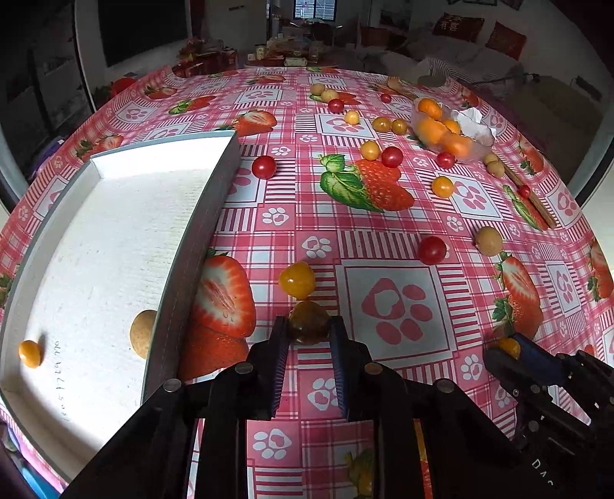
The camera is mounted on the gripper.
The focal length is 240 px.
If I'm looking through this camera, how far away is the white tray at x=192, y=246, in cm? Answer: 12.3 cm from the camera.
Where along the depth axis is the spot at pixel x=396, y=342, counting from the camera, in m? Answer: The depth is 0.126 m.
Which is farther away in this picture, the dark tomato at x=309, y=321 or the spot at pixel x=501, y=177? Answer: The spot at pixel x=501, y=177 is deeper.
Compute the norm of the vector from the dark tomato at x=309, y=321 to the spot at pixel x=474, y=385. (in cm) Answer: About 11.7 cm apart.
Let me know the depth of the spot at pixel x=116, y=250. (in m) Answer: Roughly 0.142 m.
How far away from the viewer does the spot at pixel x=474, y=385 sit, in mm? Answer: About 110 mm.
